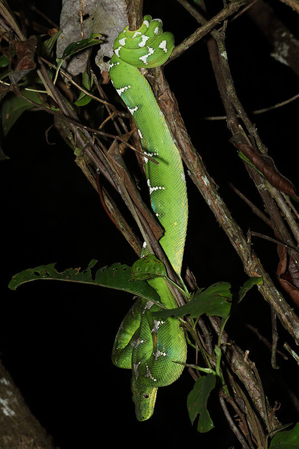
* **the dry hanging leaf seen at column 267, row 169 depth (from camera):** 805 millimetres.
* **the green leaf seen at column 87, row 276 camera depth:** 779 millimetres.
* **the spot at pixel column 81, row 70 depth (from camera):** 885 millimetres.
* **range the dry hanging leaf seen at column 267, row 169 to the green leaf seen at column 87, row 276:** 317 millimetres.
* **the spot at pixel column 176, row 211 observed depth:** 907 millimetres.
